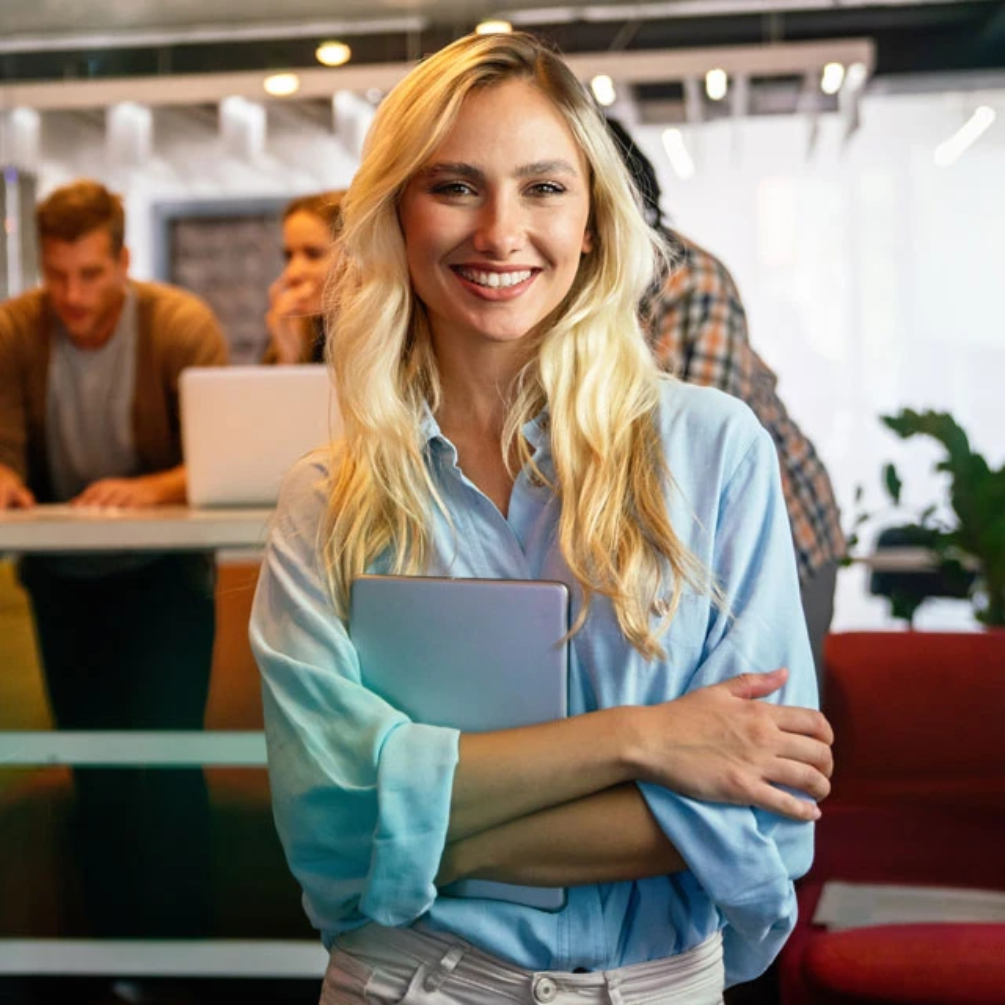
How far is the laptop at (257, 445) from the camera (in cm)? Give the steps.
Edges: (180, 418), (336, 418)
True size ≈ 31.9 cm
Apparent size = 336 − 180 = 156 px
Focal length ≈ 1450 px
Depth = focal length × true size / apparent size = 1450 × 31.9 / 156 = 296.5 cm
